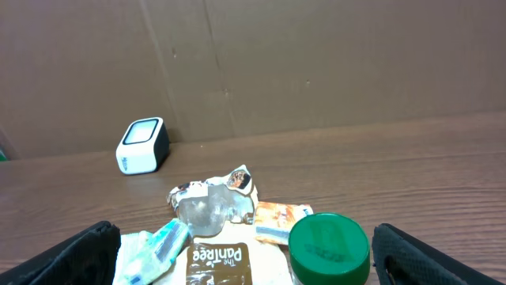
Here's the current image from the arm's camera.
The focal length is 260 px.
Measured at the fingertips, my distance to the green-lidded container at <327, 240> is 0.144 metres.
